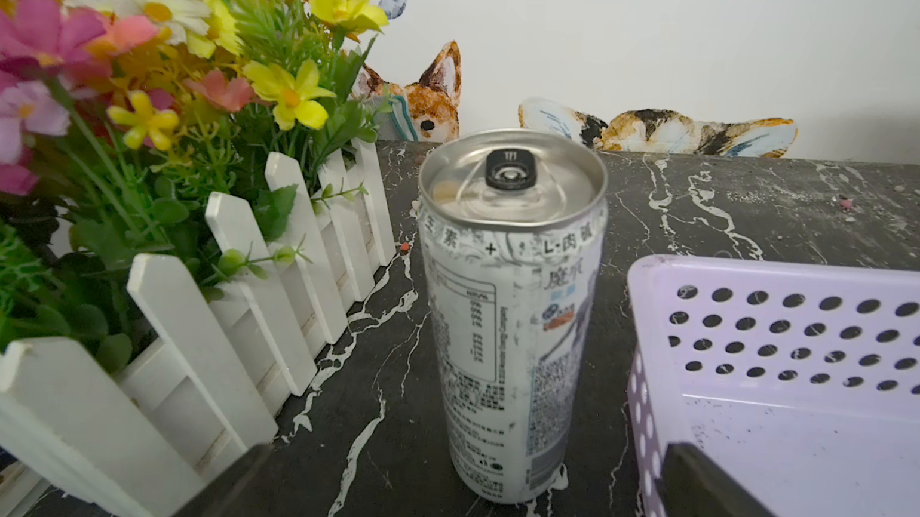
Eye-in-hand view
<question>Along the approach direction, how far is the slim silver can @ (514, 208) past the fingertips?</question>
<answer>0.035 m</answer>
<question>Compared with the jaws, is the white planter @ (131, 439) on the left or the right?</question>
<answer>left</answer>
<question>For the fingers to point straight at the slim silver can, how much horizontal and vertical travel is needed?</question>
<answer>right by 0.010 m and up by 0.047 m</answer>
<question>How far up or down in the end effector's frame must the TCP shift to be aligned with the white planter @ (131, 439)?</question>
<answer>down by 0.032 m</answer>
